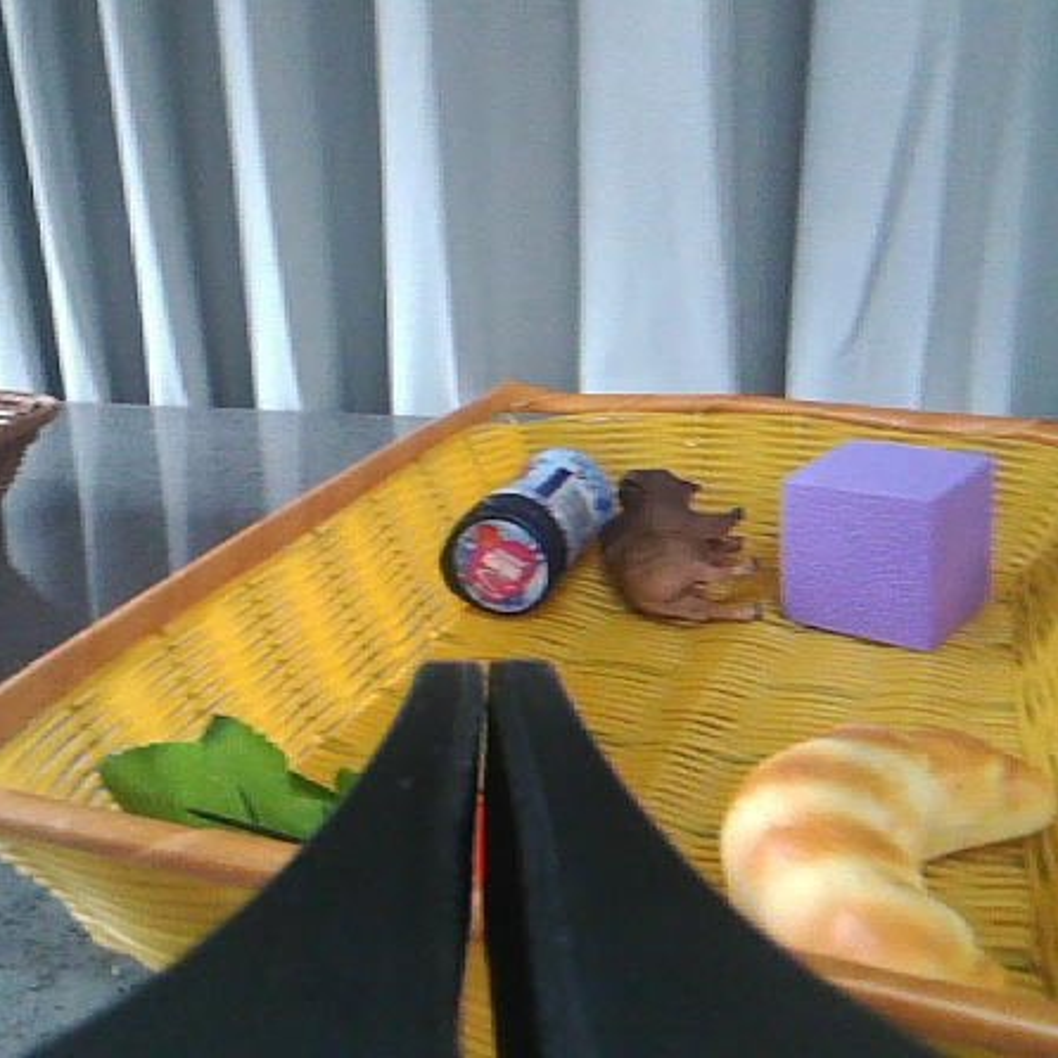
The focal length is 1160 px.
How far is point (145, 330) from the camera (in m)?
0.886
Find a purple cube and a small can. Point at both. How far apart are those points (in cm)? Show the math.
Purple cube: at (883, 518), depth ≈ 43.0 cm
Small can: at (508, 549), depth ≈ 46.3 cm
Offset in the image plane ≈ 13.7 cm
Depth offset = 46.3 - 43.0 = 3.3 cm
Straight-line distance = √(offset in the image plane² + depth offset²) = √(13.7² + 3.3²) = 14.1 cm
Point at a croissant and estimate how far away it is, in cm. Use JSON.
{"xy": [836, 821], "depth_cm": 28.2}
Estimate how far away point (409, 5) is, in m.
0.733
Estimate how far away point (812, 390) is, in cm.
73.0
